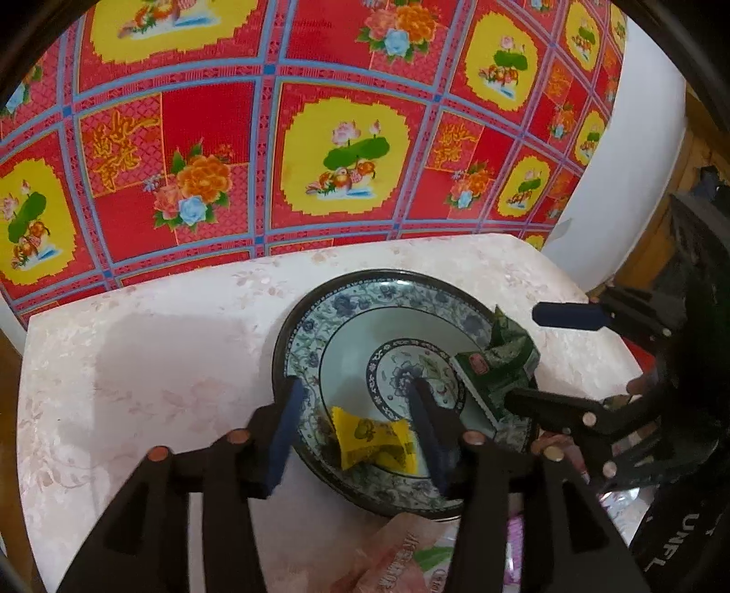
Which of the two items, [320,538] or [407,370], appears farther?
[407,370]

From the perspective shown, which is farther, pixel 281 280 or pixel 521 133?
pixel 521 133

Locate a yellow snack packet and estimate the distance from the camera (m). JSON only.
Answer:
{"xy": [374, 445], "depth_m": 0.117}

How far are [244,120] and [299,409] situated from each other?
186 millimetres

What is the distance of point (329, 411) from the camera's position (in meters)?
0.14

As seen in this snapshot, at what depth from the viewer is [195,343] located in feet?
0.52

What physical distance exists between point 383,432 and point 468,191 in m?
0.30

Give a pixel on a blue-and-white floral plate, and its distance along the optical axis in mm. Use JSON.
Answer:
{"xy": [320, 319], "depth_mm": 180}

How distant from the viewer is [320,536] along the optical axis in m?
0.10

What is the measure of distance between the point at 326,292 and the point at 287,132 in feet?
0.41

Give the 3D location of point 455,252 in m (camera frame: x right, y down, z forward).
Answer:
(0.113, -0.066, 0.292)

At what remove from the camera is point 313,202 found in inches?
9.09

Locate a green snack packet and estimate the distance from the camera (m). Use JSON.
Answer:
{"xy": [502, 365], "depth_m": 0.147}

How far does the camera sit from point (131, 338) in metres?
0.15

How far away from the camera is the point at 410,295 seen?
0.706 feet

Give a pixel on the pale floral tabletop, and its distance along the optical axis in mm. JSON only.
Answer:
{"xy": [137, 365], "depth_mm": 137}

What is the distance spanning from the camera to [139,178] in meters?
0.14

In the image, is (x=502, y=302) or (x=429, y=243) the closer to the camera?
(x=502, y=302)

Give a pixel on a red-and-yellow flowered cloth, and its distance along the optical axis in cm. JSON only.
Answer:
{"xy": [320, 160], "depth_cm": 20.1}

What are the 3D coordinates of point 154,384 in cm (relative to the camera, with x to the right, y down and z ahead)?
(-11.9, 4.4, 13.3)

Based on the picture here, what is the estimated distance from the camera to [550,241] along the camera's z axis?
0.51 meters

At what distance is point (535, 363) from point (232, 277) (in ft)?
0.73
